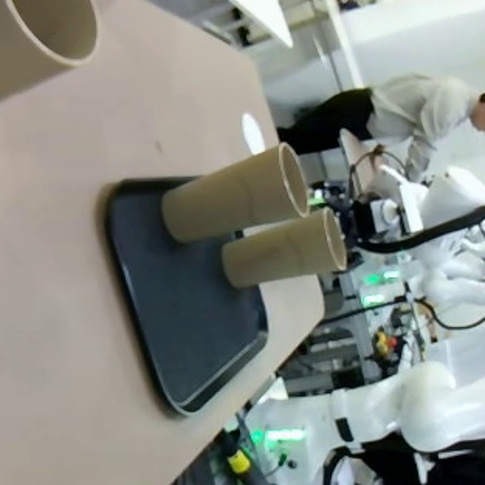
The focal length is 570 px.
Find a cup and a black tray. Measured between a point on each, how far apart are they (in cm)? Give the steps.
Cup: at (261, 189), depth: about 59.3 cm
Black tray: at (199, 326), depth: about 68.0 cm
Offset across the image: about 16.3 cm
Depth offset = 68.0 - 59.3 = 8.7 cm
Straight-line distance = sqrt(offset across the image^2 + depth offset^2) = sqrt(16.3^2 + 8.7^2) = 18.5 cm
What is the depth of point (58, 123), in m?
0.500
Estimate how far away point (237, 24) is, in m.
3.789
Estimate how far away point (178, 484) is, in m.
0.792
